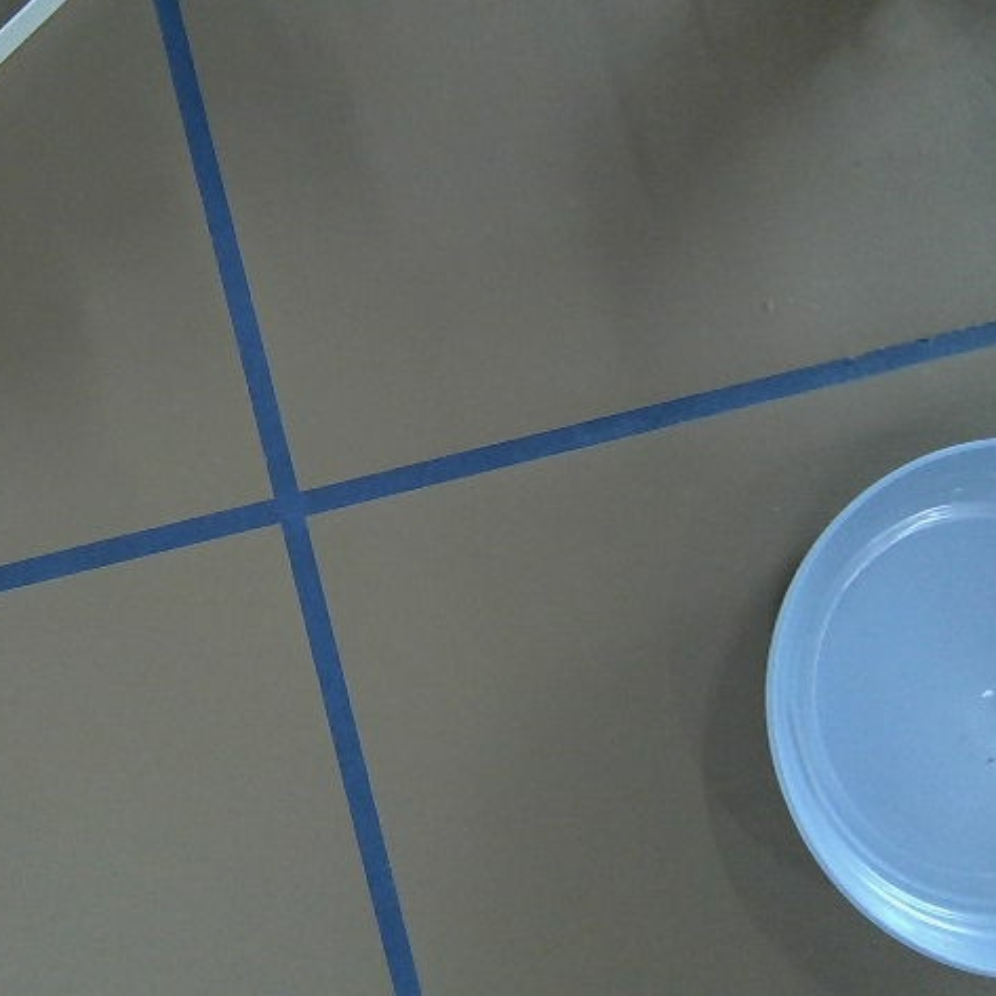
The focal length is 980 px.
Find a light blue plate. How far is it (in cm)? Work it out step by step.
Pixel: (946, 702)
Endpoints: (908, 464), (908, 946)
Span in the image = 946 − 464 = 482 px
Actual span ≈ 18.2 cm
Depth = focal length × actual span / span in the image = 980 × 18.2 / 482 = 37.0 cm
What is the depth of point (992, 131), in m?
0.40
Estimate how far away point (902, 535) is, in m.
0.39
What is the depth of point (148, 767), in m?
0.38
